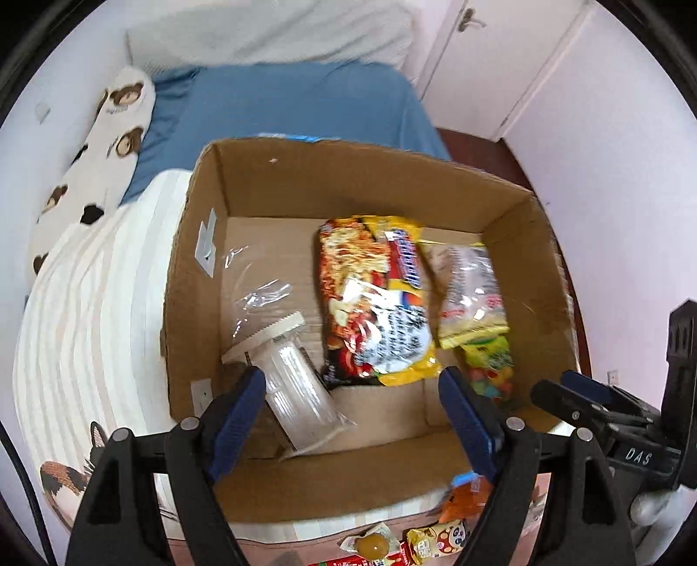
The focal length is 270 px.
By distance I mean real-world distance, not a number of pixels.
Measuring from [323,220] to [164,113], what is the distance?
3.614 ft

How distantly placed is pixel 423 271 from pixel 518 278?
0.12 metres

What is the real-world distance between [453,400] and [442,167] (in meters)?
0.18

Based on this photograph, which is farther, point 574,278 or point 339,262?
point 574,278

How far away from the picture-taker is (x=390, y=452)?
20.8cm

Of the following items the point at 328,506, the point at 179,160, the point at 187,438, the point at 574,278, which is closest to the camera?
the point at 187,438

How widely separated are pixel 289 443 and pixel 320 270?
0.514 ft

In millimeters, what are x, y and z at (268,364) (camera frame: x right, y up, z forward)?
(-66, -56, 203)

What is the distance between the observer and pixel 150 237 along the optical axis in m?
0.23

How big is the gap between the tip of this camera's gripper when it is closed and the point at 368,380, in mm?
108

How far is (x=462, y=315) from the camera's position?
0.26 metres

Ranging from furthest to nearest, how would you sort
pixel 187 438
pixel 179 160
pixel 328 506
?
1. pixel 179 160
2. pixel 328 506
3. pixel 187 438

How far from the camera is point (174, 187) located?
0.865 feet

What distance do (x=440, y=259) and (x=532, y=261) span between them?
0.11m

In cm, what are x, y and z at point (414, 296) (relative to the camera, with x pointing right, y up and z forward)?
(6.0, -0.1, 24.6)

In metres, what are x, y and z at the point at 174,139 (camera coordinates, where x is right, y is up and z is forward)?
(-0.641, 0.570, 0.690)

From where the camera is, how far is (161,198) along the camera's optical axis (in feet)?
0.83

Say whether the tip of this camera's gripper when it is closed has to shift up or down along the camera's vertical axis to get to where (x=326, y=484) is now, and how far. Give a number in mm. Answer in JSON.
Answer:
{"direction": "down", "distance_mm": 100}

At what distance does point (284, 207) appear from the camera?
0.24 meters

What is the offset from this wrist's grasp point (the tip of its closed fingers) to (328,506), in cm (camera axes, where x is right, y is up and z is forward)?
(-1.3, -9.4, -0.6)

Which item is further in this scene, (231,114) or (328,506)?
(231,114)

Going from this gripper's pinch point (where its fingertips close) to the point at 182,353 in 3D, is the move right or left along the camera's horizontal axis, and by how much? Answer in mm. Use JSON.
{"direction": "left", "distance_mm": 109}

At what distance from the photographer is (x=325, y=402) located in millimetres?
213

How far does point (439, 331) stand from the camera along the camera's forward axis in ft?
0.86

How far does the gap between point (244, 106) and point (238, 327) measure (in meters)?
0.99

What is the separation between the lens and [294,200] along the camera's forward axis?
0.762 feet

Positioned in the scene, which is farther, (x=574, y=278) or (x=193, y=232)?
(x=574, y=278)
